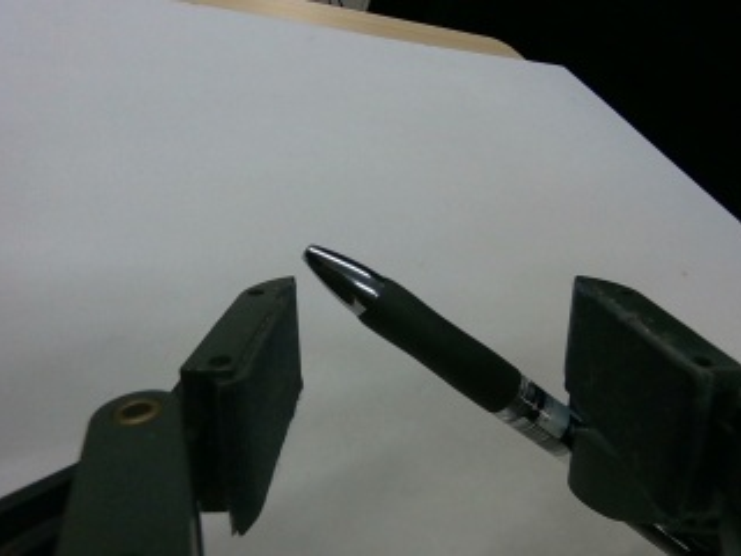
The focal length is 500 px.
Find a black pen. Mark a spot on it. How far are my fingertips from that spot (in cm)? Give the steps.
Where the fingertips would meet: pixel (438, 307), depth ≈ 11.2 cm
Black pen: pixel (392, 311), depth ≈ 10.9 cm
Forward = object depth − fingertip depth = 10.9 − 11.2 = -0.3 cm
Right of the fingertips ≈ -1.0 cm
Down from the fingertips ≈ 0.1 cm
Total distance = √(forward² + right² + down²) = √((-0.3)² + (-1.0)² + 0.1²) = 1.0 cm
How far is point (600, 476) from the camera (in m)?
0.108
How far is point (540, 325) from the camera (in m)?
0.254
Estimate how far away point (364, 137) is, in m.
0.309
